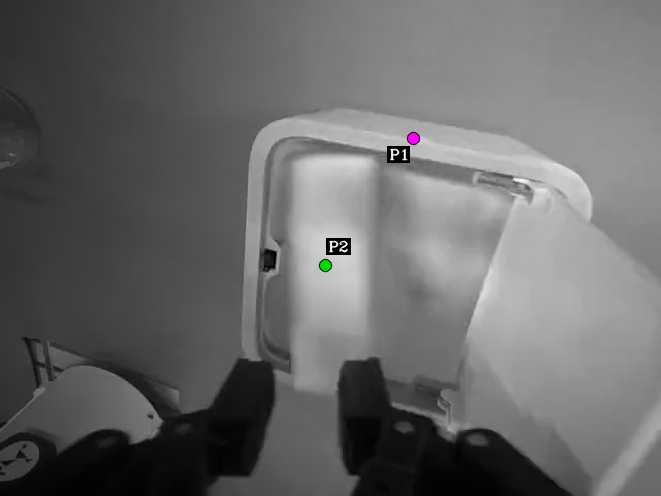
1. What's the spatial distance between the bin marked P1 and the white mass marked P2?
0.084 m
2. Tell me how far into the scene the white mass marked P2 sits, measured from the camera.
0.220 m
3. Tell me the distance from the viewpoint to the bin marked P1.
0.169 m
